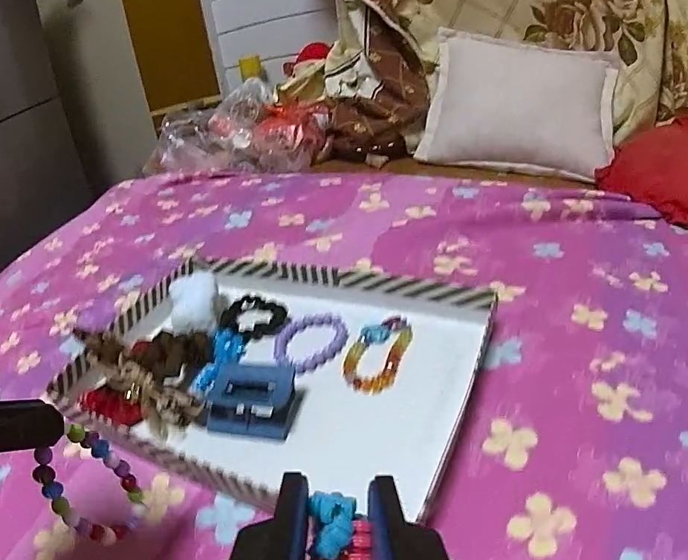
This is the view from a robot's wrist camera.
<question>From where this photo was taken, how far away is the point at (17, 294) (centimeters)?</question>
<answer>62.3cm</answer>
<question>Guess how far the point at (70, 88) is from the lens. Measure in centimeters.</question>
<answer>156.6cm</answer>
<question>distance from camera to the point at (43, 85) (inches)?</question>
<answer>47.6in</answer>
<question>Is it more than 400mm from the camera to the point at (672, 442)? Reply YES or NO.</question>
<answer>NO</answer>
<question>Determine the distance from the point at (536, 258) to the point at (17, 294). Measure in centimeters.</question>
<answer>77.2cm</answer>
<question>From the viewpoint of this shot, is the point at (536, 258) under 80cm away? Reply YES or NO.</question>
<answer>YES</answer>
